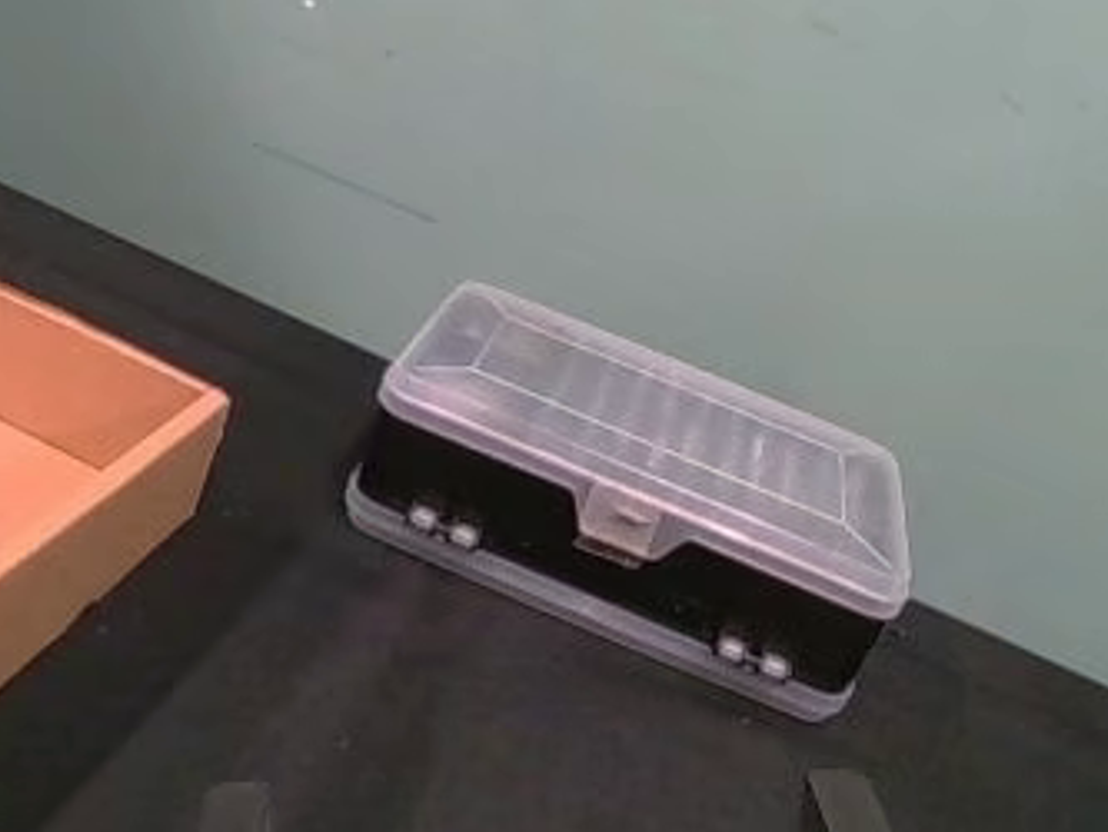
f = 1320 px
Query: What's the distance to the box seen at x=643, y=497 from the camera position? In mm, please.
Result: 354
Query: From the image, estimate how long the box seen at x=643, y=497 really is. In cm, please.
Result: 15.2
